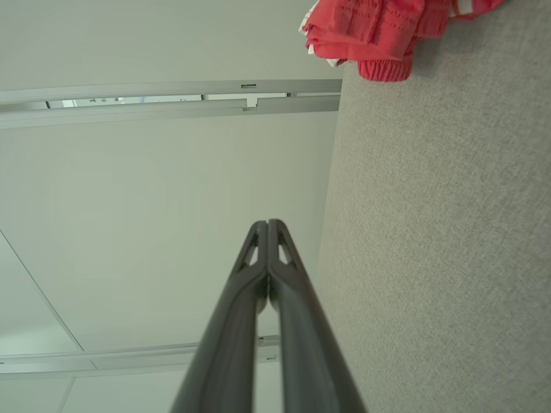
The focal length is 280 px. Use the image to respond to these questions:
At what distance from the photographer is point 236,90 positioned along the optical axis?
666mm

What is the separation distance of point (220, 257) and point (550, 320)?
0.87 metres

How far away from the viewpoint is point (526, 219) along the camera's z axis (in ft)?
0.46

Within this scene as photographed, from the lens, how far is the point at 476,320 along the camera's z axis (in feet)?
0.56

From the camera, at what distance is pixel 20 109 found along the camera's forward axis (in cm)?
58.7

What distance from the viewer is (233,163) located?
76.1 cm

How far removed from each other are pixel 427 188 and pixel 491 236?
0.181 ft

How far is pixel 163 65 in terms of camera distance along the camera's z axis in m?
0.61

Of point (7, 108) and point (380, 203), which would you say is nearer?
point (380, 203)

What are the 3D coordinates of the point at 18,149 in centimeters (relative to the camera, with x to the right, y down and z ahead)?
(-62.9, -13.9, 64.4)

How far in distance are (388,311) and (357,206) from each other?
0.11m

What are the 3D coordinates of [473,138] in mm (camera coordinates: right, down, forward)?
(112, -38, 164)

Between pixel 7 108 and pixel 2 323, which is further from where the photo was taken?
pixel 2 323

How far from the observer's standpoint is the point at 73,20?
0.53 m

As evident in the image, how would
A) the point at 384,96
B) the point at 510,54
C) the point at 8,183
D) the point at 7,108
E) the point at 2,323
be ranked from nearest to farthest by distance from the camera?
the point at 510,54 < the point at 384,96 < the point at 7,108 < the point at 8,183 < the point at 2,323

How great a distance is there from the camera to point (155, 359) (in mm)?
1157

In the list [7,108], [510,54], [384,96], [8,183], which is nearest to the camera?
[510,54]

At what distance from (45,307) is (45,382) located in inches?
18.34

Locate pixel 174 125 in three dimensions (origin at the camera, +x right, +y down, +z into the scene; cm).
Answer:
(-24.9, -19.9, 68.5)

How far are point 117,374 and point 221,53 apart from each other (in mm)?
1304

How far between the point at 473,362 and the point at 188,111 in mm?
683

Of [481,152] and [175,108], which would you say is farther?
[175,108]

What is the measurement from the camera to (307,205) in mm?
868
